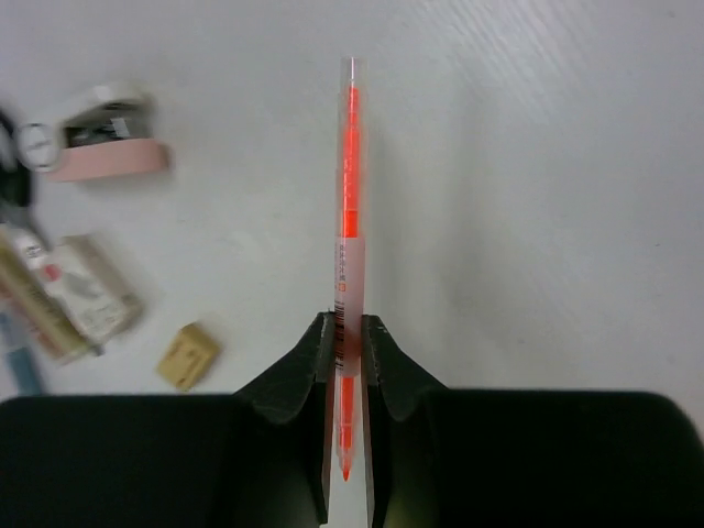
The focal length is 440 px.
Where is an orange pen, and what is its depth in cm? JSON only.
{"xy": [350, 171], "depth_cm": 13.1}
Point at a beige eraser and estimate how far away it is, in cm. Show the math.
Location: (191, 352)
Edge pixels: (167, 381), (206, 334)
Span in pixels = sqrt((206 - 167)^2 + (381 - 334)^2) = 61 px
Actual span: about 3.4 cm
Distance = focal length * actual span / span in pixels = 440 * 3.4 / 61 = 24.5 cm
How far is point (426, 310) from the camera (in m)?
0.202
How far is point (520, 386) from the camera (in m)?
0.199
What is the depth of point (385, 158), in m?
0.191
